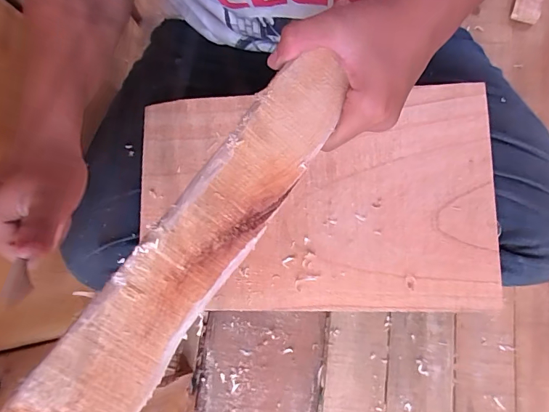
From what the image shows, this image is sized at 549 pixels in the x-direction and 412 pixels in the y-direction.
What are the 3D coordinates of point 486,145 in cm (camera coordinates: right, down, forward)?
(19.2, -5.4, 35.4)

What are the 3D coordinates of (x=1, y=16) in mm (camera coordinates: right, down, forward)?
(-258, -180, 409)

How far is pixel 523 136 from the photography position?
387 millimetres

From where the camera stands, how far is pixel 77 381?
7.48 inches

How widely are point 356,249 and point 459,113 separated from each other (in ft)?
0.513

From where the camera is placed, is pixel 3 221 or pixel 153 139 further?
pixel 153 139

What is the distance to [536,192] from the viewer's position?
1.166ft

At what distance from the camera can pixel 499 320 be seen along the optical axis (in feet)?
1.844

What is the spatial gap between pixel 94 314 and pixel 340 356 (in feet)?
1.471

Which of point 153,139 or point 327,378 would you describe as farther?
point 327,378

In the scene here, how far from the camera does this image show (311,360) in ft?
1.910

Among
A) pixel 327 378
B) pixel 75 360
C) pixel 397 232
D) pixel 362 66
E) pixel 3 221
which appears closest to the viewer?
pixel 75 360

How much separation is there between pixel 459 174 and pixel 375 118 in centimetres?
13.9

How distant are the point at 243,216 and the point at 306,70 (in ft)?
0.352

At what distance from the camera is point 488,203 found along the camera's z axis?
1.146 feet

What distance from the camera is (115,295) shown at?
20.2cm

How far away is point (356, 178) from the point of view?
0.373m

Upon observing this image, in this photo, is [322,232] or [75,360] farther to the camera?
[322,232]

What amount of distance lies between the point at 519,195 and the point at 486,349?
0.299 metres

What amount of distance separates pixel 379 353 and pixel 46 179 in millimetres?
474

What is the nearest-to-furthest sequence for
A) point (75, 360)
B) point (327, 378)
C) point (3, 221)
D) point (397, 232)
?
1. point (75, 360)
2. point (3, 221)
3. point (397, 232)
4. point (327, 378)

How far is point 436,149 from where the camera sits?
364 mm

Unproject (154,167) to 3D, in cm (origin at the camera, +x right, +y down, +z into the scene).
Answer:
(-11.7, -3.8, 41.3)
